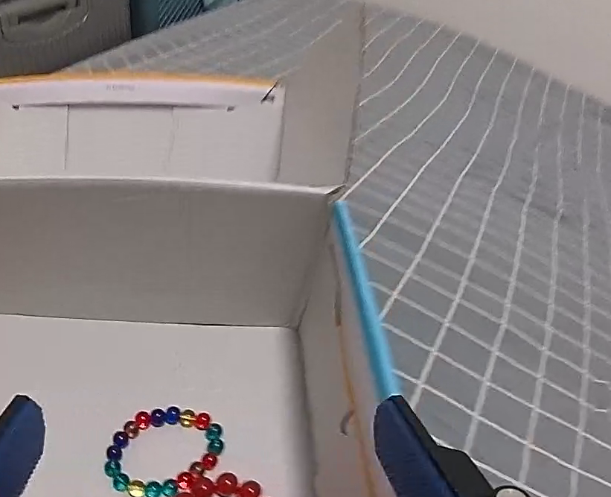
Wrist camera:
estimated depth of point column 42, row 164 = 42cm
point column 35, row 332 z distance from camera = 28cm
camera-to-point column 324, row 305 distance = 26cm
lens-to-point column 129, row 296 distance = 29cm
